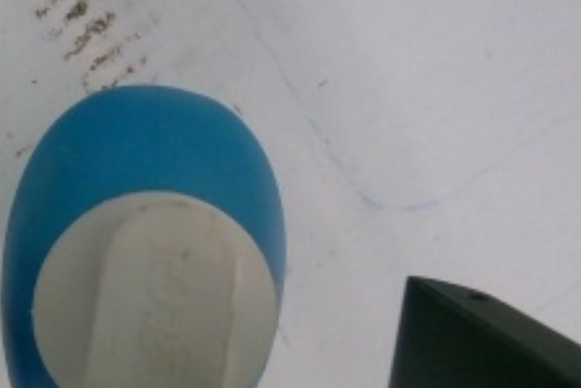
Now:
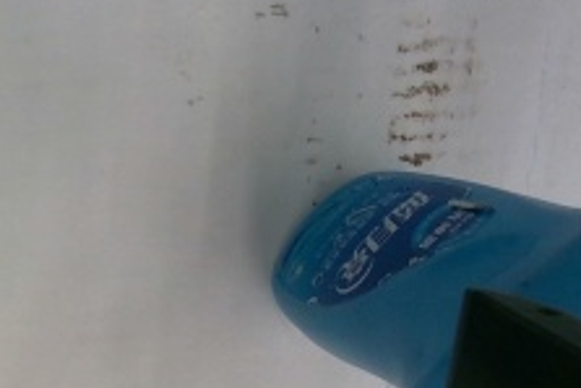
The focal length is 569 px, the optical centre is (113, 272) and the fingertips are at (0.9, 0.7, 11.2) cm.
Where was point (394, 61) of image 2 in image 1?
[42, 28]
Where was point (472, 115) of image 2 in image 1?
[157, 21]
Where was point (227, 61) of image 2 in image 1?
out of view
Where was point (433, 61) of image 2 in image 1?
[79, 1]
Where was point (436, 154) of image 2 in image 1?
[150, 81]
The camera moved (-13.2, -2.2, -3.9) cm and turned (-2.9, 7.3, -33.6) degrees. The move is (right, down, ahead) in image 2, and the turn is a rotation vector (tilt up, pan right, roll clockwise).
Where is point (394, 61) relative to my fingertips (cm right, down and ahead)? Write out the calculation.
Match in image 1: (42, 28)
Lens distortion: small
With the camera's turn undone = (42, 28) rotated by (2.9, -7.3, 33.6) degrees = (130, -27)
Parallax in x = 130 - 394 = -264 px
Pixels from centre = 130 - 113 = 17 px
Depth = (focal length × move right - pixels from centre × move ahead) / parallax = (569 × (-13.2) - 17 × (-3.9)) / (-264) = (-7510.8 - (-66.3)) / (-264) = -7444.5 / (-264) = 28.2 cm
Right of the camera ≈ 14.1 cm
Down from the camera ≈ -10.6 cm
Offset = (right, down, depth) - fingertips = (14.1, -10.6, 28.2) - (0.9, 0.7, 11.2) = (13.2, -11.3, 17.0) cm
Between the fingers? no
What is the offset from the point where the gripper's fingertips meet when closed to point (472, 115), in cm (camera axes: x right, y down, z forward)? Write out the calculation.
Match in image 1: (157, 21)
Lens distortion: small
With the camera's turn undone = (157, 21) rotated by (2.9, -7.3, 33.6) degrees = (229, 39)
Parallax in x = 229 - 472 = -243 px
Pixels from centre = 229 - 113 = 116 px
Depth = (focal length × move right - pixels from centre × move ahead) / parallax = (569 × (-13.2) - 116 × (-3.9)) / (-243) = (-7510.8 - (-452.4)) / (-243) = -7058.4 / (-243) = 29.0 cm
Right of the camera ≈ 18.5 cm
Down from the camera ≈ -8.1 cm
Offset = (right, down, depth) - fingertips = (18.5, -8.1, 29.0) - (0.9, 0.7, 11.2) = (17.6, -8.8, 17.8) cm
Between the fingers? no
